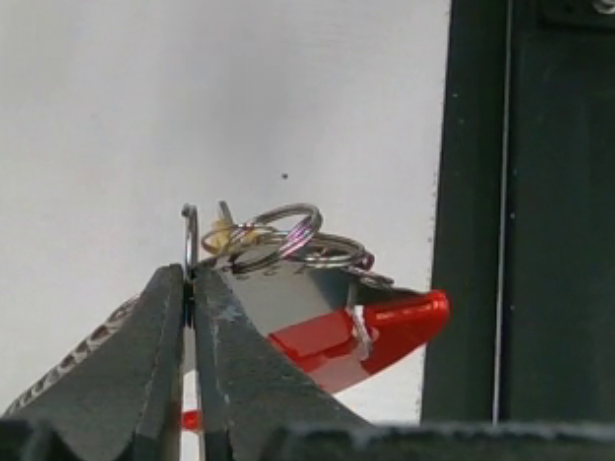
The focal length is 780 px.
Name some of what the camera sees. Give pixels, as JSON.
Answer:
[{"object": "keyring", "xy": [322, 302]}, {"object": "thin metal ring", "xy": [190, 229]}]

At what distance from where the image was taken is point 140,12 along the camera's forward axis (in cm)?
44.4

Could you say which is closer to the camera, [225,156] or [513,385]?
[513,385]

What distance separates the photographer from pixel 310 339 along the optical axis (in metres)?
0.194

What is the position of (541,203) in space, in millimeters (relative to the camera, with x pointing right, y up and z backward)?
(117, 14, -412)

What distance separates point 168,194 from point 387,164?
0.116 metres

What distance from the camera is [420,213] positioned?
0.407 metres

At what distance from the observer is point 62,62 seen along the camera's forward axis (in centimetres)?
42.8

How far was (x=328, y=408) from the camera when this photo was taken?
85 mm

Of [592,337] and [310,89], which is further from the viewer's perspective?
[310,89]

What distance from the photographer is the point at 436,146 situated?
422 mm

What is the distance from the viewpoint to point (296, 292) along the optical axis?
0.187 meters

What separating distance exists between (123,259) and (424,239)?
153 millimetres

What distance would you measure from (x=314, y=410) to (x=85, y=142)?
13.94 inches

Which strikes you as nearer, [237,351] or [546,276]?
[237,351]

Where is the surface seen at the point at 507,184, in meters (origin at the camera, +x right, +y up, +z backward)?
(0.103, 0.025, -0.421)

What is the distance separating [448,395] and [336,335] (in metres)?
0.195

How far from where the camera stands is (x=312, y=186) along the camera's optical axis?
40.9cm
